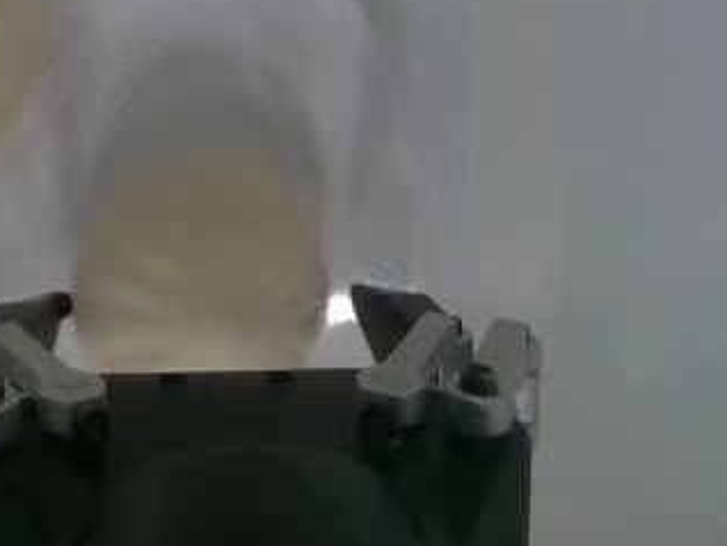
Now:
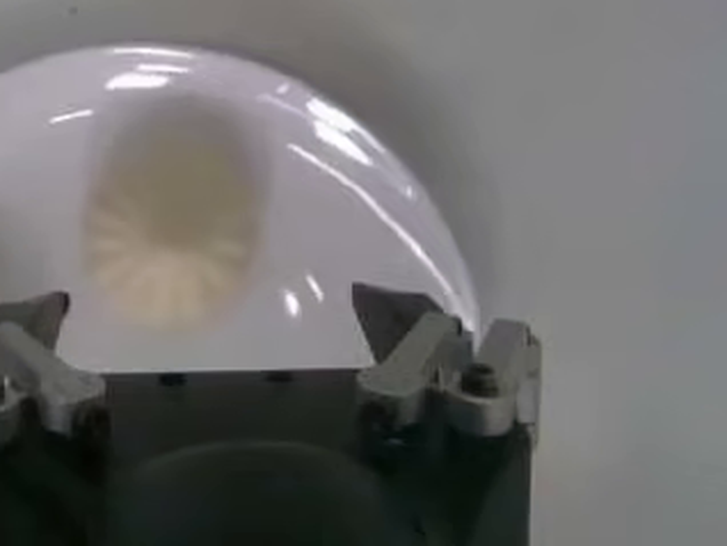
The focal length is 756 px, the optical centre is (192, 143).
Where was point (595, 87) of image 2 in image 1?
out of view
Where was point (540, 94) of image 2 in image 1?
out of view
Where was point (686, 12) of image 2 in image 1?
out of view
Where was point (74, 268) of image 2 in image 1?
out of view
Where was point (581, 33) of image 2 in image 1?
out of view
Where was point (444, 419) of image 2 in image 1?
on the gripper
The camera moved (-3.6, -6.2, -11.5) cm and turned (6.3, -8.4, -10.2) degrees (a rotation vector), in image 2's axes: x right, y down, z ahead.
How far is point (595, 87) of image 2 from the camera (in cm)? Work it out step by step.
Match in image 1: out of view, so can't triangulate
Depth by eye ≈ 37.6 cm
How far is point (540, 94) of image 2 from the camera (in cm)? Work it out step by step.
Match in image 1: out of view, so can't triangulate
Depth by eye ≈ 37.4 cm
